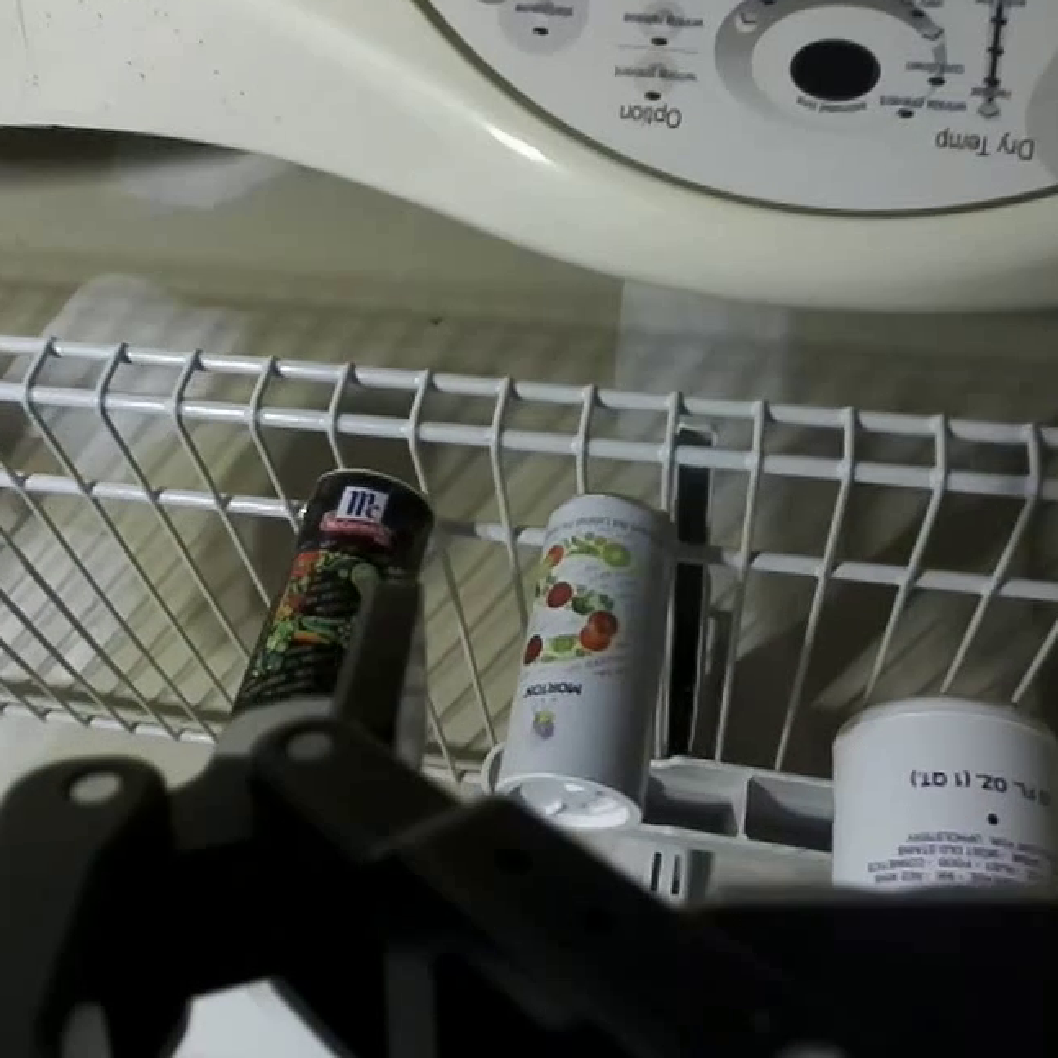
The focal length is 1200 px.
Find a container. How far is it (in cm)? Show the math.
Pixel: (582, 650)
Endpoints: (527, 630), (664, 657)
Size in the image = √((664 - 527)² + (657 - 630)²) = 140 px
Actual size ≈ 3.9 cm
Depth = focal length · actual size / size in the image = 1200 · 3.9 / 140 = 33.4 cm
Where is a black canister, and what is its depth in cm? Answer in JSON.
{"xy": [314, 599], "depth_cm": 34.4}
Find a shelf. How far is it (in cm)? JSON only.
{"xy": [453, 385], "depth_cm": 36.5}
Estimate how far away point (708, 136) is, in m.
0.477
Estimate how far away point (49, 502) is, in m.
0.435
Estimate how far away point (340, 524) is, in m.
0.359
